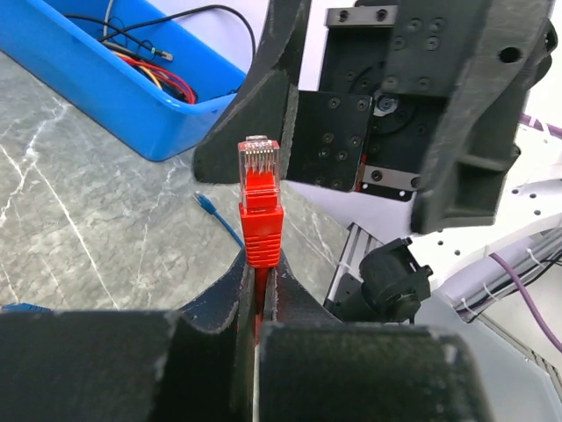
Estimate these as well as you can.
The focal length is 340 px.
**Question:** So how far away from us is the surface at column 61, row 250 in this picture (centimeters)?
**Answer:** About 36.2 cm

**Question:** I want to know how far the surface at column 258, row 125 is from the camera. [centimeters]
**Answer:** About 14.9 cm

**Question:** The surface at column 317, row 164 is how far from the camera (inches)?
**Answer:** About 7.3 in

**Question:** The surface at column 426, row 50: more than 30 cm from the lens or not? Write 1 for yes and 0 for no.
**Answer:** 0

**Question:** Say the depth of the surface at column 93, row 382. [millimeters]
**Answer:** About 29 mm

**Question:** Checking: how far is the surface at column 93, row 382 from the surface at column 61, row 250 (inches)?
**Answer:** About 15.6 in

